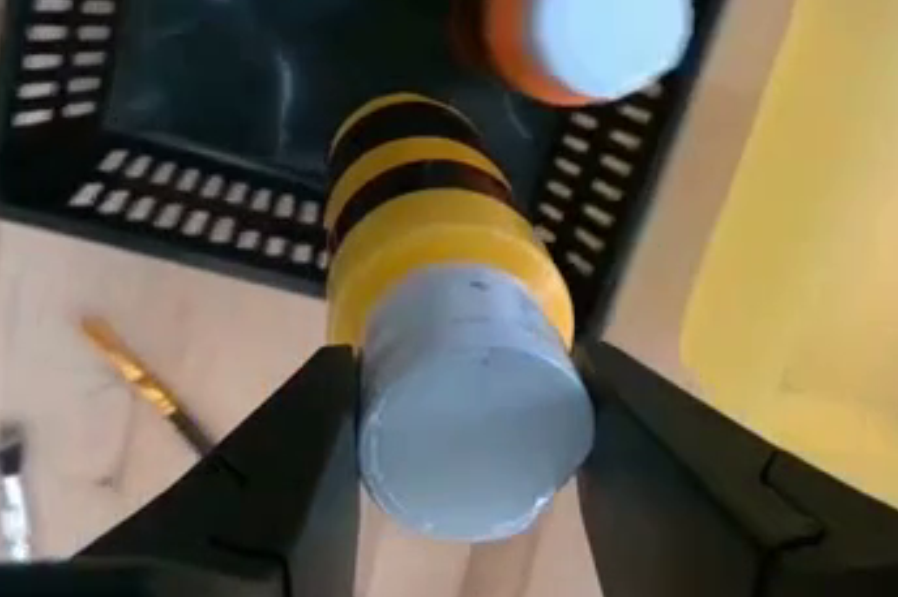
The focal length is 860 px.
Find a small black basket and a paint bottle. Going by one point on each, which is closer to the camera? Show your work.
Small black basket: at (142, 191), depth ~ 21.9 cm
Paint bottle: at (450, 308), depth ~ 9.8 cm
Depths: 9.8 < 21.9
Closer: paint bottle
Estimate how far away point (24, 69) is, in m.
0.194
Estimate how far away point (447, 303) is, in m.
0.100
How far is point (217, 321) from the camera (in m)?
0.265
